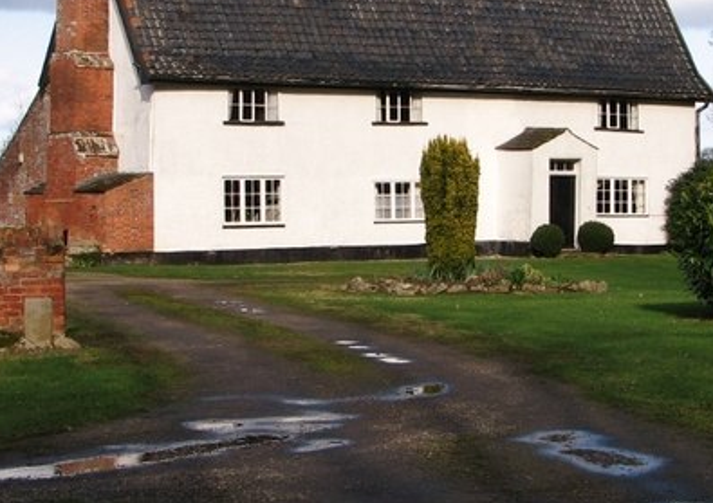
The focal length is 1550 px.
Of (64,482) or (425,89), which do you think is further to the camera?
(425,89)

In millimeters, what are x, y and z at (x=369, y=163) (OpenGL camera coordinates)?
(361, 2529, -44336)

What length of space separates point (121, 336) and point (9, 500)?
415 inches

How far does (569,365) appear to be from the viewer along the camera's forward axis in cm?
1748

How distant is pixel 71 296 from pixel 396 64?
18.4 metres

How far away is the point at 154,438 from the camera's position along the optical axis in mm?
13154

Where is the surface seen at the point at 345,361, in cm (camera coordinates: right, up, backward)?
(-13, -129, -1835)

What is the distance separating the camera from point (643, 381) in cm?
1599

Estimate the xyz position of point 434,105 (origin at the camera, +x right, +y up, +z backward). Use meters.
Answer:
(2.25, 4.24, -44.97)

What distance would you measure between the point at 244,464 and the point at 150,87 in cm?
3029

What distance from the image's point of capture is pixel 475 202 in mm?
30953

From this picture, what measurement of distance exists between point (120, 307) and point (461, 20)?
23.0 metres

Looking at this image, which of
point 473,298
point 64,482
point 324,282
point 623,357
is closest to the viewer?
point 64,482

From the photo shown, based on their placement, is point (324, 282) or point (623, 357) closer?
point (623, 357)

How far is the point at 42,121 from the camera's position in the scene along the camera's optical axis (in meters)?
48.9

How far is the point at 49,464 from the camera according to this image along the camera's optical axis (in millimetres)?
12024

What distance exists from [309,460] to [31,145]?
131 feet

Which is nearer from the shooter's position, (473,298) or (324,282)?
(473,298)

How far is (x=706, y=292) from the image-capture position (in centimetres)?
2272

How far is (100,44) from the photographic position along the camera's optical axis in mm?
44313

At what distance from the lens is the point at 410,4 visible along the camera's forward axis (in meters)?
45.8

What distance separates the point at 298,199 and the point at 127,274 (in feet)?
28.2

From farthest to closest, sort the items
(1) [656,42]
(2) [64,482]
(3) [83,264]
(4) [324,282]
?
1. (1) [656,42]
2. (3) [83,264]
3. (4) [324,282]
4. (2) [64,482]
